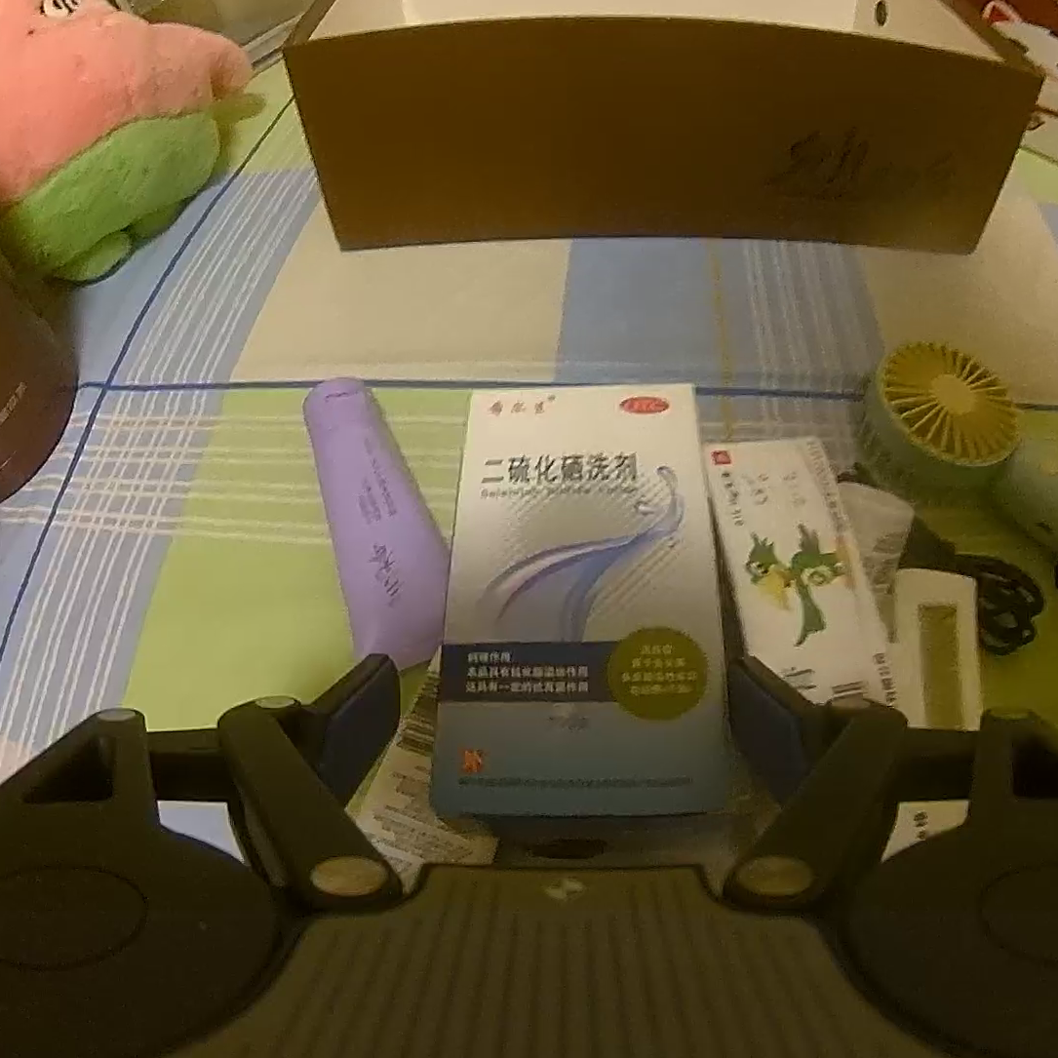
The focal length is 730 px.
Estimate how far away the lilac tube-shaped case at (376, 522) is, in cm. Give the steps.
Actual span ≈ 3.6 cm
Edges: (330, 532), (428, 511)
Apparent span = sqrt((428 - 330)^2 + (532 - 511)^2) = 100 px
Distance from the camera = focal length * actual span / apparent span = 730 * 3.6 / 100 = 26.3 cm
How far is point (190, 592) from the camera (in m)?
0.250
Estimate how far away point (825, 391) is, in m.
0.294
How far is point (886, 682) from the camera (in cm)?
16.8
